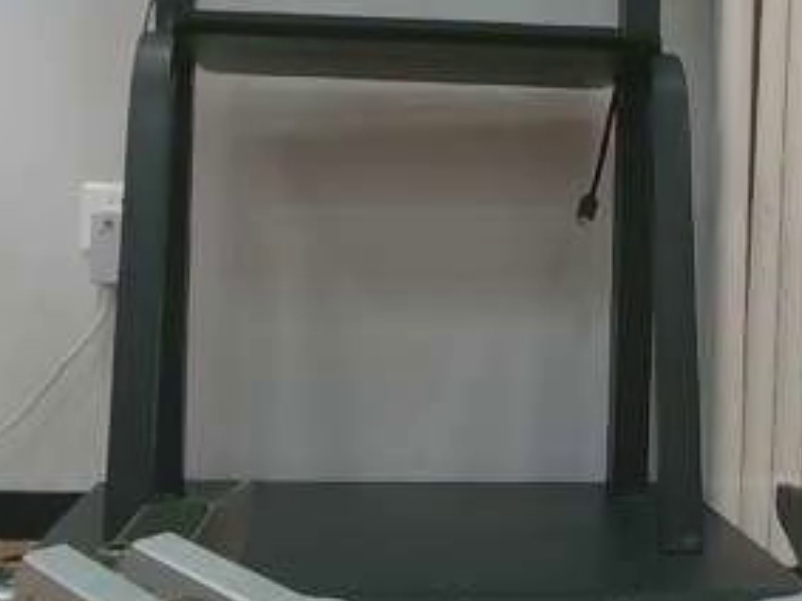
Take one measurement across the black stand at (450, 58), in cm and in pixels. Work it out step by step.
Physical span ≈ 54.4 cm
Edge pixels: (137, 58), (673, 58)
Span in the image = 673 − 137 = 536 px
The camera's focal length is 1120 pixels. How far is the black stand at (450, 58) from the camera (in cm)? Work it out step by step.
Distance = focal length × physical span ÷ span in the image = 1120 × 54.4 ÷ 536 = 113.7 cm
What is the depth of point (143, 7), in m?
1.350
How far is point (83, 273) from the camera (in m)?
1.353
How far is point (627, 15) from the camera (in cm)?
127.4
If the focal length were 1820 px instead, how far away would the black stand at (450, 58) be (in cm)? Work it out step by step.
Distance = focal length × physical span ÷ span in the image = 1820 × 54.4 ÷ 536 = 184.7 cm
